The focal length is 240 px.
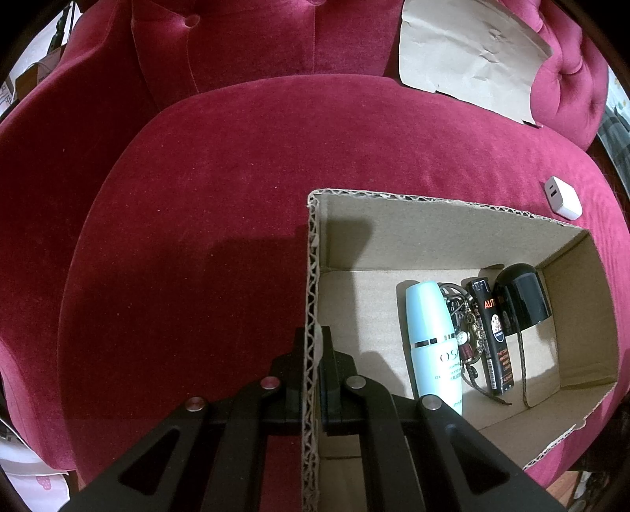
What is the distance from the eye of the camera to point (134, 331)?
0.134 meters

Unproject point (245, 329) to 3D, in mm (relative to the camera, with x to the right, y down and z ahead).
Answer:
(-38, 33, 134)

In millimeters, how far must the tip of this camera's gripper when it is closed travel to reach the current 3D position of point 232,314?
49

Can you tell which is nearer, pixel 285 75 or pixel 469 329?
pixel 469 329

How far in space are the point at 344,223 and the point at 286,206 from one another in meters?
0.075

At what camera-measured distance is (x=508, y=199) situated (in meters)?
0.170

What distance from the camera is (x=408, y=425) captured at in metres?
0.063

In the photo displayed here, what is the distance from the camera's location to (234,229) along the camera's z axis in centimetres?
16.0

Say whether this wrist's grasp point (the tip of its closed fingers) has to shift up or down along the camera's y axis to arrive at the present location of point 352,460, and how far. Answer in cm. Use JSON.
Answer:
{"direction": "down", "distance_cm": 7.1}

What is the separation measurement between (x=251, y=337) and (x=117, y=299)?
0.387ft

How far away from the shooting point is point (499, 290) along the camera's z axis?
0.122m

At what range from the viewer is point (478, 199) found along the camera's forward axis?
0.169m

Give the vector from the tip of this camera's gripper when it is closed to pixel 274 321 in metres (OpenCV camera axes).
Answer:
(-0.021, -0.007, 0.005)

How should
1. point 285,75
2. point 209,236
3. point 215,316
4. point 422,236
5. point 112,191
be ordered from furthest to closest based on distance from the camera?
1. point 285,75
2. point 112,191
3. point 209,236
4. point 215,316
5. point 422,236

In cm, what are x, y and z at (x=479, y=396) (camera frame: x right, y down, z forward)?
(10.7, 7.9, 11.1)

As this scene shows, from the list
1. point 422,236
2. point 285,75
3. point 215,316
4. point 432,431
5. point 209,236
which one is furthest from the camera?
point 285,75

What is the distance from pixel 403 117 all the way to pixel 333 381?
0.263 metres

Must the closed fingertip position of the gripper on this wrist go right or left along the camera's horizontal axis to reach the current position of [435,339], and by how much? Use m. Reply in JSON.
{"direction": "right", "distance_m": 0.064}

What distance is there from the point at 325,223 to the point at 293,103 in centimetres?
21.0

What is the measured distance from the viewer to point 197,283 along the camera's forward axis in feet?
0.479

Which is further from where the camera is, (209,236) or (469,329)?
(209,236)

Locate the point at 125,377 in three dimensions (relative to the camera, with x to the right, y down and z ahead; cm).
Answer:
(-13.1, 7.3, 12.1)

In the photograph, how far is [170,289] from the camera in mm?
145

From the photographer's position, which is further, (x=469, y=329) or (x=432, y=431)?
(x=469, y=329)

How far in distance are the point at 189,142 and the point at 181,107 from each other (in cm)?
12.0

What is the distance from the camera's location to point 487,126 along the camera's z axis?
0.214 meters

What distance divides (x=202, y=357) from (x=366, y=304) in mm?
103
